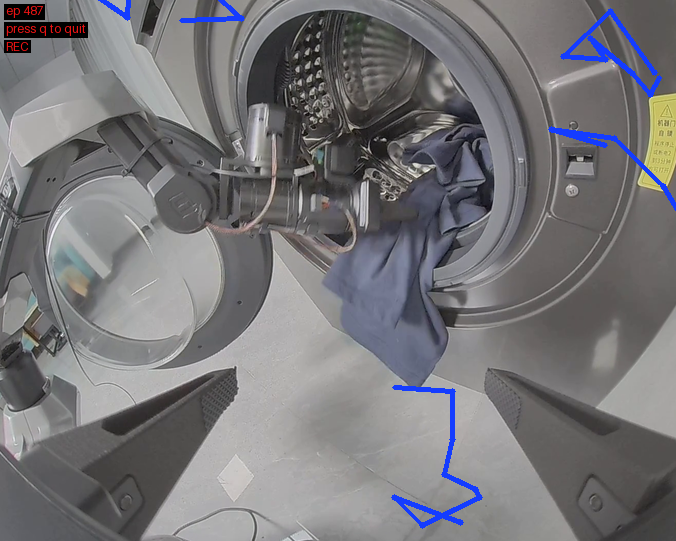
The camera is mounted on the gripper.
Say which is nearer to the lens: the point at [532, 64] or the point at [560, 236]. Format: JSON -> {"value": "point at [532, 64]"}
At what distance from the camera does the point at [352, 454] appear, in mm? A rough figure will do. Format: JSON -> {"value_mm": 491}
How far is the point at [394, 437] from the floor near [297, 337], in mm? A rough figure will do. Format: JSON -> {"value_mm": 406}
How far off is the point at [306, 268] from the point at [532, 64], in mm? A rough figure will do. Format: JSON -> {"value_mm": 461}
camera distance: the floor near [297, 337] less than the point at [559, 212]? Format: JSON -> {"value": false}
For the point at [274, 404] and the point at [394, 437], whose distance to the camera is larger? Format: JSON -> {"value": "point at [274, 404]"}
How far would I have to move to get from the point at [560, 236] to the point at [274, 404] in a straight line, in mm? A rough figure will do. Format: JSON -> {"value_mm": 704}
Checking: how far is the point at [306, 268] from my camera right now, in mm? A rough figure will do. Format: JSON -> {"value_mm": 511}
